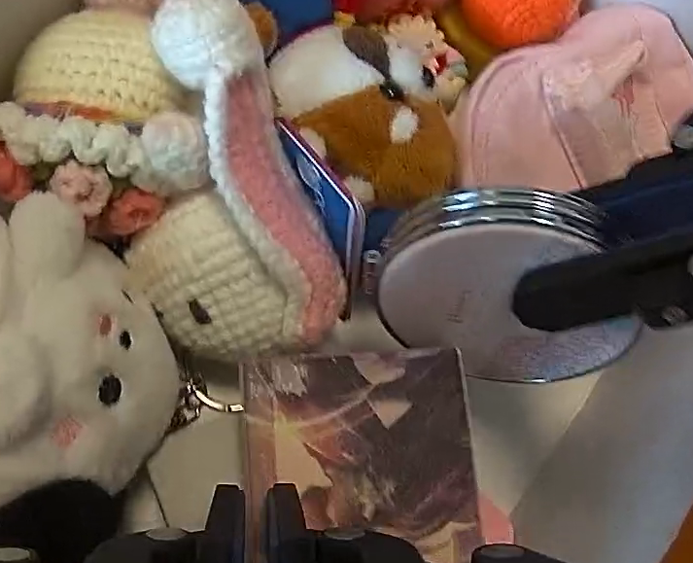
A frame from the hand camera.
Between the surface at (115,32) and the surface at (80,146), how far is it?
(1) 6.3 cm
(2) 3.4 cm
2
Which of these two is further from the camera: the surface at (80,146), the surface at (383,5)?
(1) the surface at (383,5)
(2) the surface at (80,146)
1
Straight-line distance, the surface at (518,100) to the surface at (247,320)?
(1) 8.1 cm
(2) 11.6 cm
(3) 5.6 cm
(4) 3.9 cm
2
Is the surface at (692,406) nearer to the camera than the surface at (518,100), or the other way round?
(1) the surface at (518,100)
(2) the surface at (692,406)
2
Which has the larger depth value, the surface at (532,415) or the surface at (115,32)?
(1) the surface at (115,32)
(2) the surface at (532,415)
2
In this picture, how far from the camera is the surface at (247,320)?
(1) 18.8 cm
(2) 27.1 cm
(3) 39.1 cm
1
